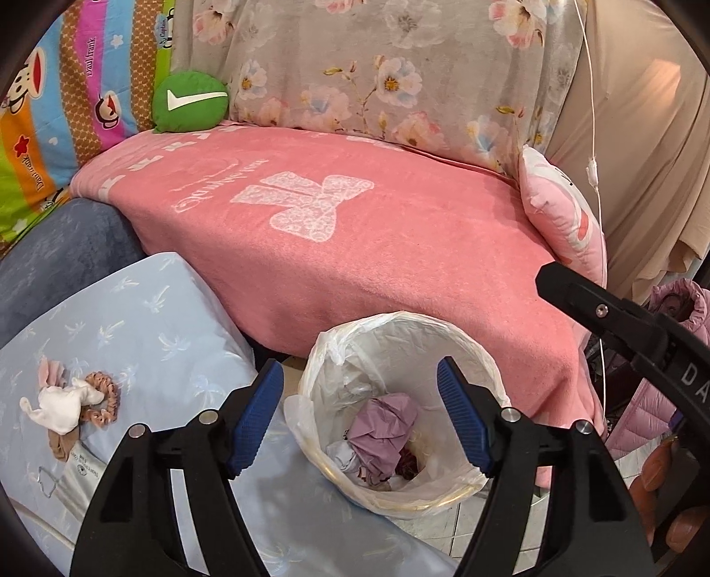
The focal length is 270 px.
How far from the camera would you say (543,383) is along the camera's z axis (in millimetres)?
362

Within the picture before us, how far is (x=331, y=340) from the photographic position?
1.010 feet

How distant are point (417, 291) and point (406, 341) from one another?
2.94 inches

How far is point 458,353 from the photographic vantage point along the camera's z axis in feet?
1.17

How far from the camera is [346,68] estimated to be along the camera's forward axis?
2.256ft

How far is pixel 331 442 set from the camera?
1.260 ft

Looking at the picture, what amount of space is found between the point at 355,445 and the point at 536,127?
0.98m

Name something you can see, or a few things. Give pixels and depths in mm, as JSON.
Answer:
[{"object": "crumpled purple paper", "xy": [384, 433], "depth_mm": 410}, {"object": "pale blue cushion", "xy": [147, 310], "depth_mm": 299}, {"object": "trash bin", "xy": [401, 328], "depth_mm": 369}]

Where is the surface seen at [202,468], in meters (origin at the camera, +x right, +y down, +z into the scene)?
(-0.044, 0.050, 0.054)

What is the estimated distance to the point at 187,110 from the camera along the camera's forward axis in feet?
2.49

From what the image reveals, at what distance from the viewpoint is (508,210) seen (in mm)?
625

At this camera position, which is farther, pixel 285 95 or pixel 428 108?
pixel 285 95

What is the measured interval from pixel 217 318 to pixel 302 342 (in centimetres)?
17.0

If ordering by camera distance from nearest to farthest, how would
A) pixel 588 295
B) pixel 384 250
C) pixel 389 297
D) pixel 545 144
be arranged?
1. pixel 588 295
2. pixel 389 297
3. pixel 384 250
4. pixel 545 144

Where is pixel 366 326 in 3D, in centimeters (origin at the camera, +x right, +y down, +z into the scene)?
(0.7, 4.6, 33.8)

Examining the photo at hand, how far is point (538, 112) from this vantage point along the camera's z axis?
586mm

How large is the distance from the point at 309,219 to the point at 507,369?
1.314 feet
